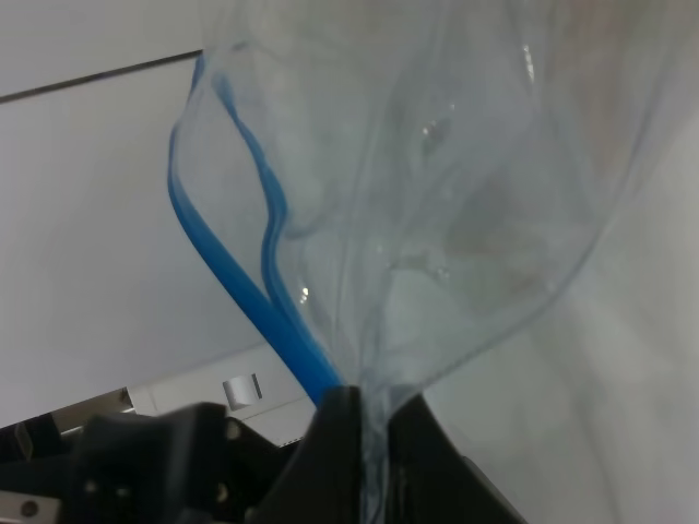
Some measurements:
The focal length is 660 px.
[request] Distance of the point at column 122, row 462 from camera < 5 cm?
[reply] no
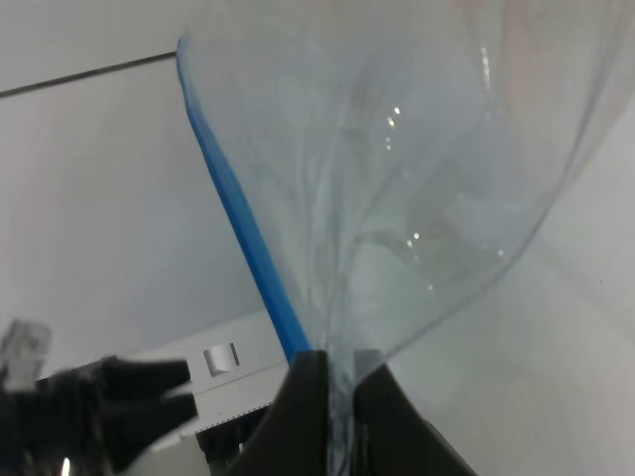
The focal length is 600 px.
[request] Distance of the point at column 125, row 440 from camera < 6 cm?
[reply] no
